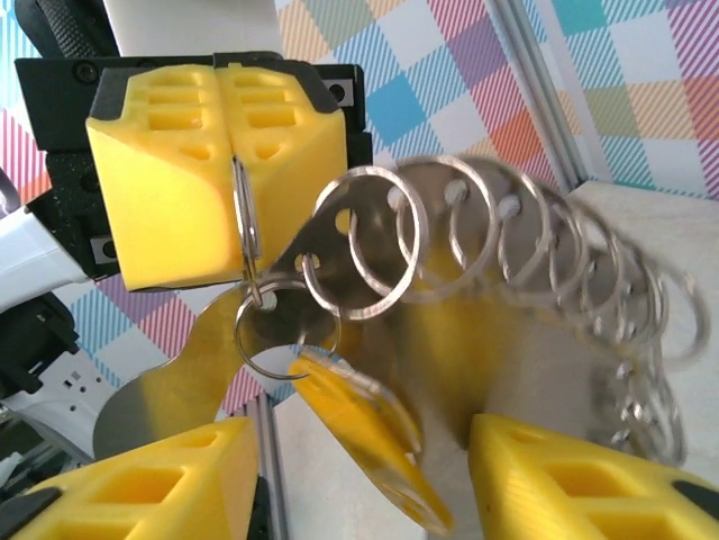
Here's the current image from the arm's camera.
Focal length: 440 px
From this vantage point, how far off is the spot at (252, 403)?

About 0.832 meters.

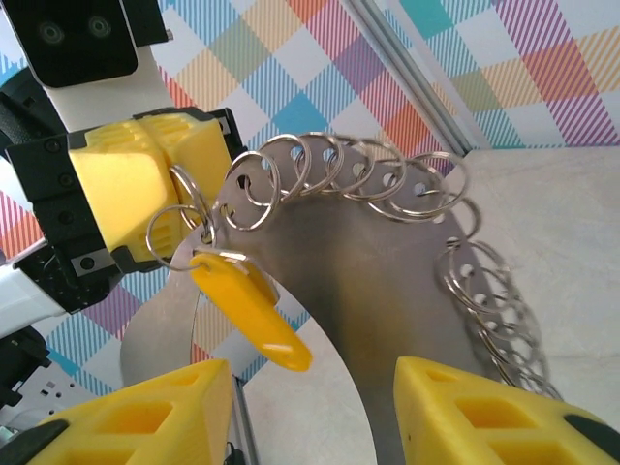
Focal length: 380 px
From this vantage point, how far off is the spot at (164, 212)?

About 0.112 meters.

